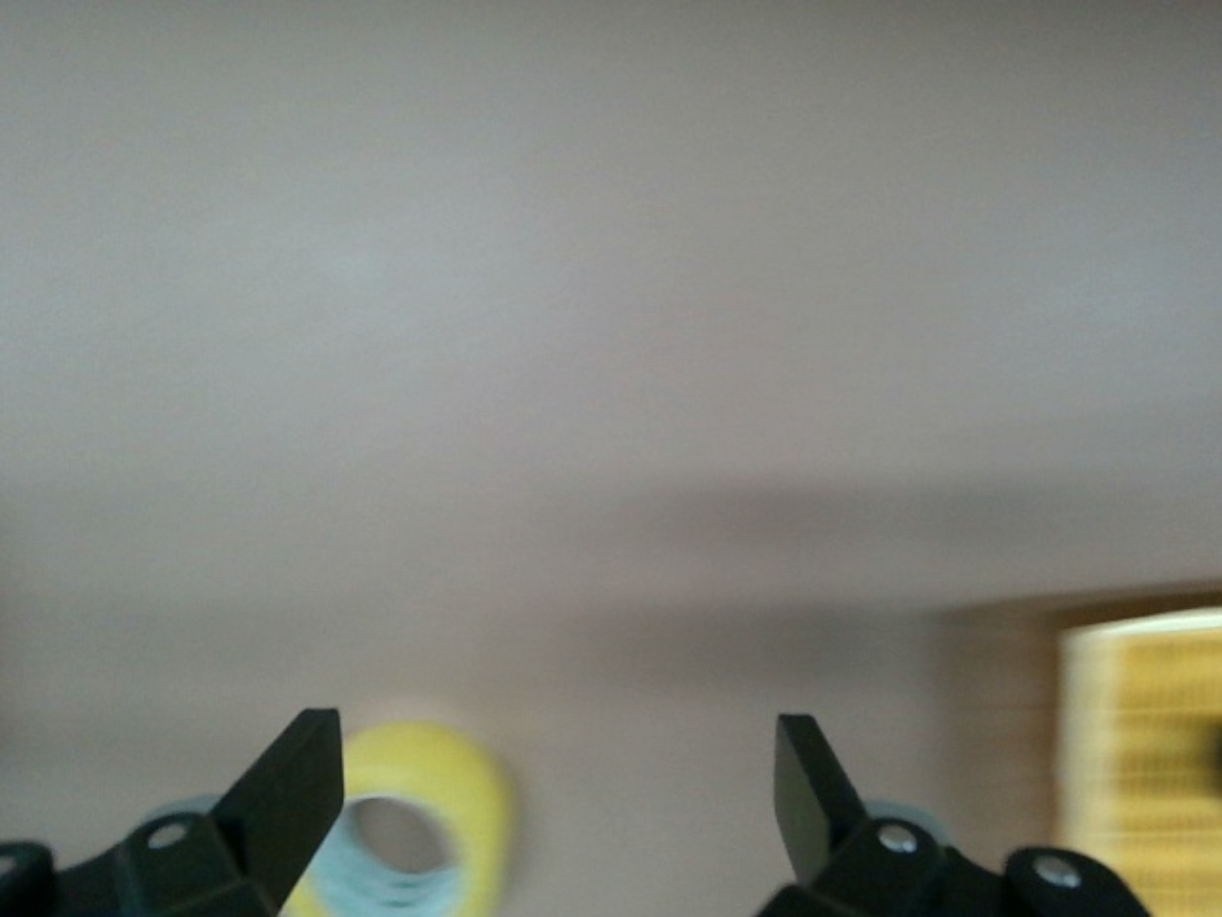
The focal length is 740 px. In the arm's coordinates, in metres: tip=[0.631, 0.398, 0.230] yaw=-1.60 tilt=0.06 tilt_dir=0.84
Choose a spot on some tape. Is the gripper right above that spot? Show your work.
Tape: pixel (422, 765)
Where the gripper would land: (610, 537)
Offset right in the image ≈ -0.103 m
Offset up in the image ≈ -0.123 m
Image right, in the arm's axes = (cos(yaw), sin(yaw)) = (cos(-1.60), sin(-1.60)) = (-0.029, -1.000)
Image up, in the arm's axes = (-sin(yaw), cos(yaw)) = (1.000, -0.029)
Move = offset right × image right + offset up × image up = -0.103 × (-0.029, -1.000) + (-0.123) × (1.000, -0.029) = (-0.120, 0.107) m
New position = tip + move = (0.631, 0.398) + (-0.120, 0.107) = (0.511, 0.505) m
Length of the move = √((-0.120)² + 0.107²) = 0.161 m
Lined up (within 0.02 m)? 0.161 ≥ 0.02, so no
